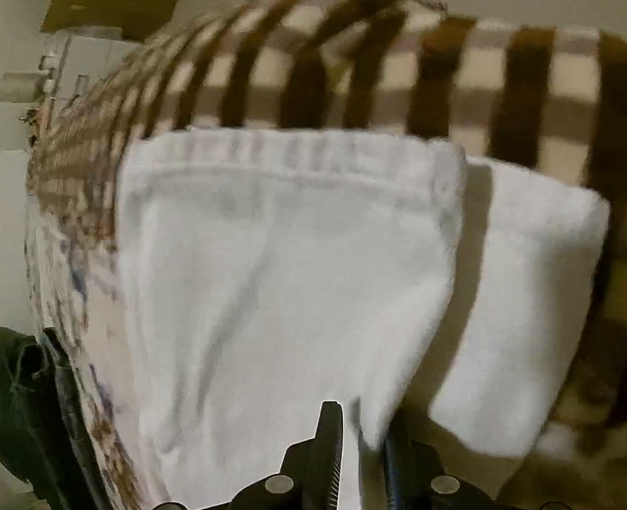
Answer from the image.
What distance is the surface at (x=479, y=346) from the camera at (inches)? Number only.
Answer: 3.5
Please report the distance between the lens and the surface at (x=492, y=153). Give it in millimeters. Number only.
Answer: 92
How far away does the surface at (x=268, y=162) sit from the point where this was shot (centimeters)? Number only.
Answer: 12.9
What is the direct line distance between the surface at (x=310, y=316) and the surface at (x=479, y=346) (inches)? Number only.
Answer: 2.3
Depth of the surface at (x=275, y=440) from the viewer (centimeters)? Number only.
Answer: 13.9
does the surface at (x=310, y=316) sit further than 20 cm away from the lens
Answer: no
